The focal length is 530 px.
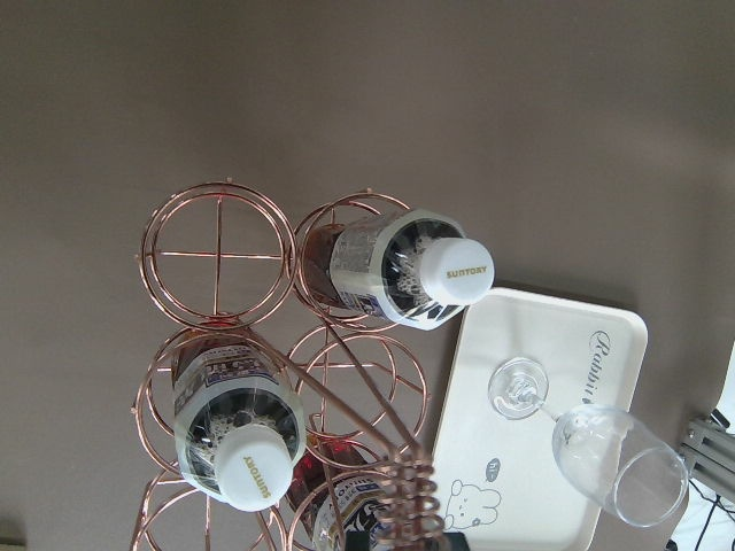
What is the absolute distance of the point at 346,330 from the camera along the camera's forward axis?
520 mm

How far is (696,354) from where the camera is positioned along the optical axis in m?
0.620

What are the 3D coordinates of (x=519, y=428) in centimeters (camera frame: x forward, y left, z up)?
(58.4, -16.6, -16.4)

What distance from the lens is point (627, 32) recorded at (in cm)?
53.6

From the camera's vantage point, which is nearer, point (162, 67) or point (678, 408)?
point (162, 67)

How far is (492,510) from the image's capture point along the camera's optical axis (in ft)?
1.950

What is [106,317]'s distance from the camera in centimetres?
47.2

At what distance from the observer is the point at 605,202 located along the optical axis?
56.2 cm

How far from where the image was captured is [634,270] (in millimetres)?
583

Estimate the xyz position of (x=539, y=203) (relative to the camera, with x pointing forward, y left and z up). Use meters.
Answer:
(0.546, -0.175, 0.077)

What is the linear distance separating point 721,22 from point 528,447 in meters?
0.497

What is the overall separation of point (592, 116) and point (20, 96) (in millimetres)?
521

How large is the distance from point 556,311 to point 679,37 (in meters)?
0.310

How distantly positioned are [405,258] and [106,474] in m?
0.397

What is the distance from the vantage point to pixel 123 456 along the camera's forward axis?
49.5 centimetres

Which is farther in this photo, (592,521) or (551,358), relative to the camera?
(592,521)

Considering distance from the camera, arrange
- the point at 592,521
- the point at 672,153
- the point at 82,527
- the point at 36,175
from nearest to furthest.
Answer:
the point at 36,175
the point at 82,527
the point at 672,153
the point at 592,521

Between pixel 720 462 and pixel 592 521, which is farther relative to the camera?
pixel 592 521

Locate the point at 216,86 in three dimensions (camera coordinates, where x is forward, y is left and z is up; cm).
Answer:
(46.0, 13.1, 16.6)

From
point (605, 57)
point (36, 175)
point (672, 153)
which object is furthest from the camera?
point (672, 153)

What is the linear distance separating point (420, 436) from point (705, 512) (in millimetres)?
548

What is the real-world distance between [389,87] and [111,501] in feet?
1.526

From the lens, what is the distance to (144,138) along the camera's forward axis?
1.491 feet
